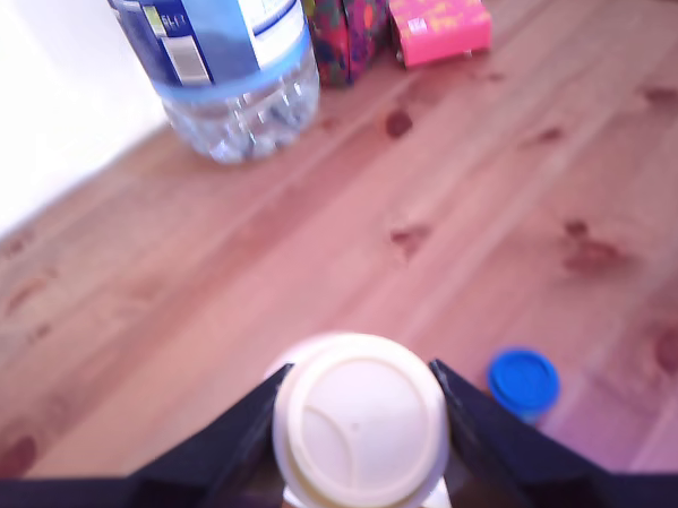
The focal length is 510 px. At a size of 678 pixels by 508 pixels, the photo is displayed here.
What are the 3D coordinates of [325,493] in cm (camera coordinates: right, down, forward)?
(-0.2, 4.3, 9.2)

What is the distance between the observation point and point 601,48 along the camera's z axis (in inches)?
20.14

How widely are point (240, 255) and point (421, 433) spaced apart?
338 mm

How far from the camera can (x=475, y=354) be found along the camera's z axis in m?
0.331

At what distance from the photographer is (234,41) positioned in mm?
396

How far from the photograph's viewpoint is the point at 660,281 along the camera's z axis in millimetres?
342

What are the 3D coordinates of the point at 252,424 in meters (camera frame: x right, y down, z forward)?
(-0.016, 0.031, 0.093)

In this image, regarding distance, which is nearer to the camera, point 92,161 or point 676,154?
point 676,154

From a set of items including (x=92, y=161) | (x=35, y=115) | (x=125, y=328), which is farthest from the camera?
(x=92, y=161)

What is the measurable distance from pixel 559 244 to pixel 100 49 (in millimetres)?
437

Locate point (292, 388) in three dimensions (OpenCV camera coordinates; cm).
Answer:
(-0.9, 2.7, 10.3)

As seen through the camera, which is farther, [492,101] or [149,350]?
[492,101]

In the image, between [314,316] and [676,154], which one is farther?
[676,154]

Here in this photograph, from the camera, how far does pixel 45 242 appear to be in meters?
0.473

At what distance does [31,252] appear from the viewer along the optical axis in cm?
46.7

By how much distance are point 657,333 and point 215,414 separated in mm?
286

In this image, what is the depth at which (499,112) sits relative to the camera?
1.568 ft

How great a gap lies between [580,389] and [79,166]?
486 millimetres

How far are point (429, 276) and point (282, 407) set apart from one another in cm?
28.3

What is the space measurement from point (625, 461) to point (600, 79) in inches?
13.95

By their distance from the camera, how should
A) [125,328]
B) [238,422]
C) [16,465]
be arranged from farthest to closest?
[125,328] → [16,465] → [238,422]

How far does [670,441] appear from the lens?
279 mm

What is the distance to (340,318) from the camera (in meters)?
0.366
